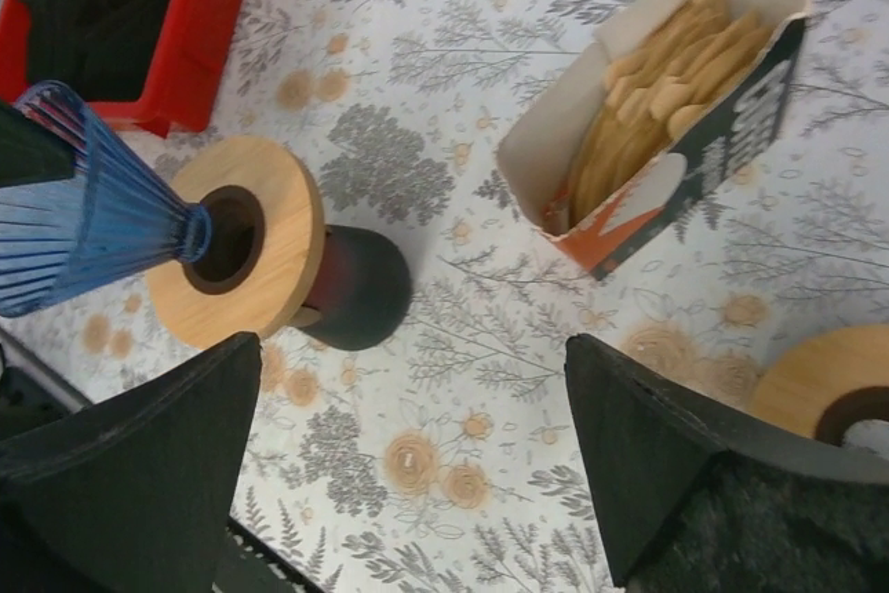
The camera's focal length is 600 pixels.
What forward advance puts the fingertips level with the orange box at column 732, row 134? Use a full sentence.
Projected onto the approach axis, the distance from the fingertips to the orange box at column 732, row 134 comes to 149 mm.
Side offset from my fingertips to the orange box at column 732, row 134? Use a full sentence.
With respect to the gripper tips, the lateral displacement of the orange box at column 732, row 134 is 152 mm to the right.
